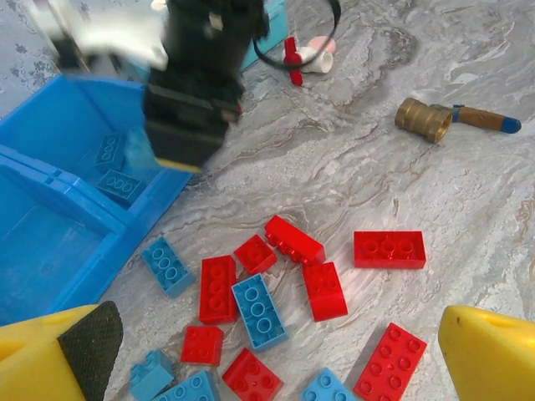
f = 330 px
Which of these two is closer to the gripper's fingertips: the blue tray at column 68, row 238 or the brass fitting at column 416, row 117? Format: JSON
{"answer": "brass fitting"}
Quick one: in the image, is the blue tray at column 68, row 238 right of the blue brick at column 266, row 330 or left of it? Format: JSON
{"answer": "left"}
The blue tray at column 68, row 238 is fixed. To meet it, should the blue brick at column 266, row 330 go farther from the camera or closer to the camera? Reply with one of those two words. Format: JSON
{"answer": "farther"}
Toward the blue brick at column 266, row 330 in the image: is the blue tray at column 68, row 238 moved up or down? Format: JSON
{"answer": "down"}
